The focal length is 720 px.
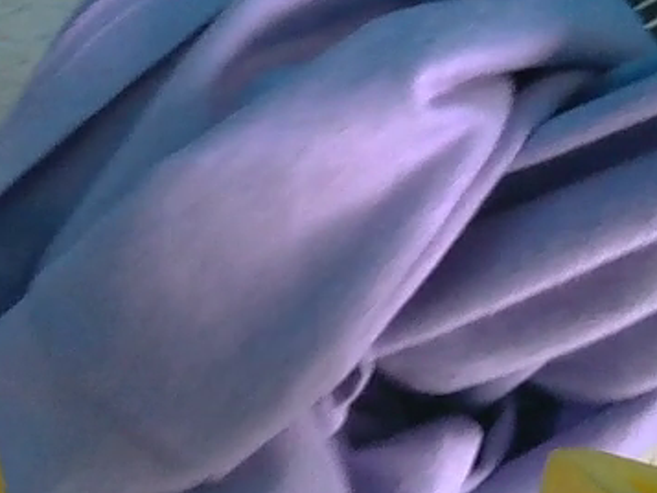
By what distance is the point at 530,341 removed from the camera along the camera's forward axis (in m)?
0.14

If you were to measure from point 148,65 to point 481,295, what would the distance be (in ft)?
0.25

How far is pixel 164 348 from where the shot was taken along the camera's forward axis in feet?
0.40

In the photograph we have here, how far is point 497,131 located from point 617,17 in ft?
0.12

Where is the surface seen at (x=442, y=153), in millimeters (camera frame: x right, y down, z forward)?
(18, -15, 114)

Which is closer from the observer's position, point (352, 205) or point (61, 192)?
point (352, 205)

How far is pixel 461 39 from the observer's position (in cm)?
11.6

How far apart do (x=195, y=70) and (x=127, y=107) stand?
2.0 cm

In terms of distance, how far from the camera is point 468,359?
146 mm

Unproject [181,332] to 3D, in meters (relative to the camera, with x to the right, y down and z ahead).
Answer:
(-0.025, 0.015, 0.121)

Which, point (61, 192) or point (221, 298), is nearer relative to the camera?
point (221, 298)

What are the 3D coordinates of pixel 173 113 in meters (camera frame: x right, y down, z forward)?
(-0.028, -0.024, 0.128)

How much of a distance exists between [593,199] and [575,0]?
0.04 metres

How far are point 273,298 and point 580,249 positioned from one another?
0.05m

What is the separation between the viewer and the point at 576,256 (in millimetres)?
125

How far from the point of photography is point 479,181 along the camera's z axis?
118mm

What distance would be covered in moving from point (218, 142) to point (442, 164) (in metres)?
0.04

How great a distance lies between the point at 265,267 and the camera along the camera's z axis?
0.12m

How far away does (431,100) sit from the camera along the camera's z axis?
0.11 m

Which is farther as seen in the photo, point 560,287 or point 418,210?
point 560,287

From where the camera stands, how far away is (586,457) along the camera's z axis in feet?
0.29
